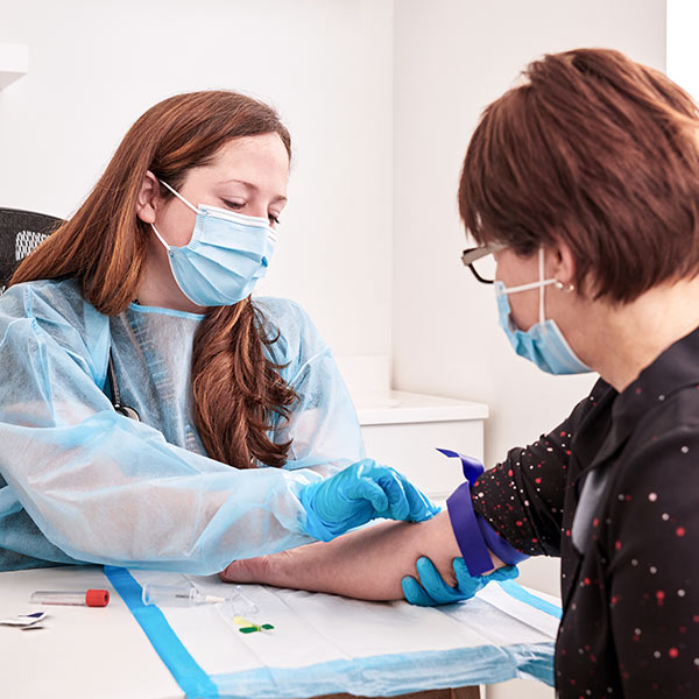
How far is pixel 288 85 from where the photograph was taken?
108 inches

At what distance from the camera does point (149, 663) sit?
2.91 ft

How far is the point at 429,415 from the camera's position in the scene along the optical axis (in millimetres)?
2328

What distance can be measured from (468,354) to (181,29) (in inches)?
49.5

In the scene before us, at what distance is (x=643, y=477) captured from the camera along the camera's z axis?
0.69 metres

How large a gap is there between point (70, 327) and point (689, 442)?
0.92 meters

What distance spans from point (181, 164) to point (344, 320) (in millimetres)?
1475

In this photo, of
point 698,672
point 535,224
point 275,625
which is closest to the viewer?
point 698,672

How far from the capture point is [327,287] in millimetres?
2838

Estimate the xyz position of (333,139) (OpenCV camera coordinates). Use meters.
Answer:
(-0.05, -0.66, 2.83)

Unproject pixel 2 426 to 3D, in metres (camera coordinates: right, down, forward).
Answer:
(-0.45, 0.10, 1.17)

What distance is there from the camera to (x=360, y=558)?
1.14 meters

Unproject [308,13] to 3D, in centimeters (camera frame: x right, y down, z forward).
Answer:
(-13, -103, 277)

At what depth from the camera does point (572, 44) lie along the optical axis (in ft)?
6.96

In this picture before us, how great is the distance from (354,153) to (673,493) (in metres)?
2.32

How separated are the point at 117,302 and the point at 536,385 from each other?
3.96 ft

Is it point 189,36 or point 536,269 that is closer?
point 536,269

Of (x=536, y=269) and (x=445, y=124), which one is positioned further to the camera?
(x=445, y=124)

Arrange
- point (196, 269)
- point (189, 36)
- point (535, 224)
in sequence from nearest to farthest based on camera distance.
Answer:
point (535, 224) → point (196, 269) → point (189, 36)

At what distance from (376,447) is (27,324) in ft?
3.89

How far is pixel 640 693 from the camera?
0.68m

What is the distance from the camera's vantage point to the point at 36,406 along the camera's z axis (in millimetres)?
1193
